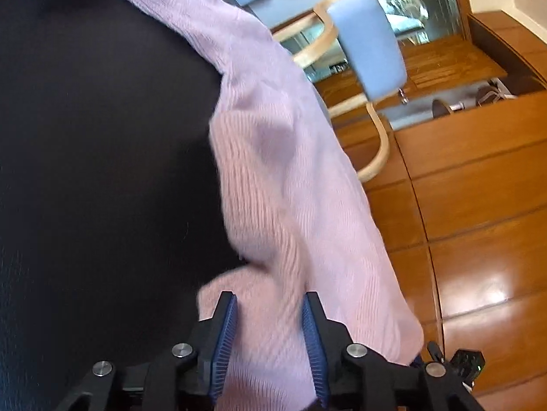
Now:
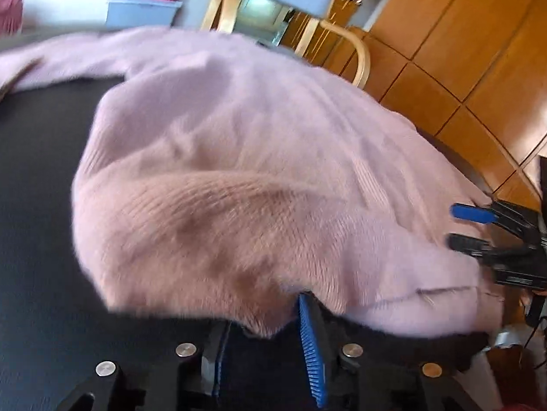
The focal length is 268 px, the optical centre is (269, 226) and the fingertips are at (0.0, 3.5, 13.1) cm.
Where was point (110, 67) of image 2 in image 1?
[213, 52]
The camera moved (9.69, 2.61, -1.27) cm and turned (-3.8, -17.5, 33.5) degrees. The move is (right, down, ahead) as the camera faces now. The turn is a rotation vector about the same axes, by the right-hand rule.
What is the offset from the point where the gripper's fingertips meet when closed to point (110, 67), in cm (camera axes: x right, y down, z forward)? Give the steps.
Match in image 1: (213, 52)
Lens distortion: too large to triangulate
Estimated depth ≈ 19.6 cm
Right of the camera ≈ -15.8 cm
Down from the camera ≈ -15.8 cm
From the fingertips = (right, down, depth) − fingertips = (-15.8, -15.8, 19.6) − (0.0, 3.5, 13.1) = (-15.8, -19.3, 6.5) cm
Between the fingers? no
